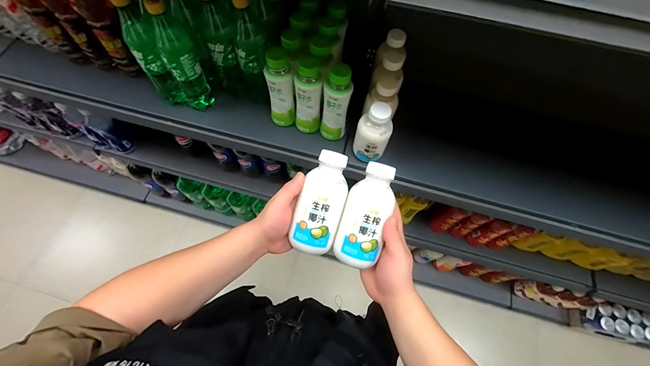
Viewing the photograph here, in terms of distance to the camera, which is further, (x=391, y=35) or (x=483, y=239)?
(x=483, y=239)

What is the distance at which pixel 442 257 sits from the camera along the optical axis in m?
1.22

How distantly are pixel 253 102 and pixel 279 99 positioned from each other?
16.1 centimetres

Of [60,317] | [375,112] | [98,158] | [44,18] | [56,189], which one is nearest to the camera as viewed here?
[60,317]

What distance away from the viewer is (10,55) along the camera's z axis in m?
0.70

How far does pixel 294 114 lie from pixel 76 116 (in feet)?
2.40

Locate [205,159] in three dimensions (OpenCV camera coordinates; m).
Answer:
(-0.456, -0.091, 1.054)

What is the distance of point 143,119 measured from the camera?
670mm

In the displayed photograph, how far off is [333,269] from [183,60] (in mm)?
1108

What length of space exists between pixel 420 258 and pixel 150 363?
119.1 centimetres

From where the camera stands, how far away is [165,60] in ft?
1.74

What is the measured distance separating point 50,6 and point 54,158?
119.8 cm

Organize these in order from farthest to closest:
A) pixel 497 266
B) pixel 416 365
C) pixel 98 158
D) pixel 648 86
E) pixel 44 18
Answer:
pixel 98 158
pixel 497 266
pixel 648 86
pixel 44 18
pixel 416 365

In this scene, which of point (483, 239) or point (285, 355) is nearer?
point (285, 355)

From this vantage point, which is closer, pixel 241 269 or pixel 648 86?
pixel 241 269

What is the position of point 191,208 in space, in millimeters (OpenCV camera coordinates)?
(-660, 123, 1370)

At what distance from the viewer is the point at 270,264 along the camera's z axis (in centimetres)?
138.2

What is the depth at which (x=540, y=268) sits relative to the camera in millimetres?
1026

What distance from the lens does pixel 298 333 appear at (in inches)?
14.14

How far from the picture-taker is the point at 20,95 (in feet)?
2.68

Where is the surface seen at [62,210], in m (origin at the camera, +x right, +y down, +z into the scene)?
(-1.362, 0.142, 1.439)

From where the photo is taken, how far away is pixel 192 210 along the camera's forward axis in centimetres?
137.2

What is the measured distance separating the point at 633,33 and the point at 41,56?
1.14 metres
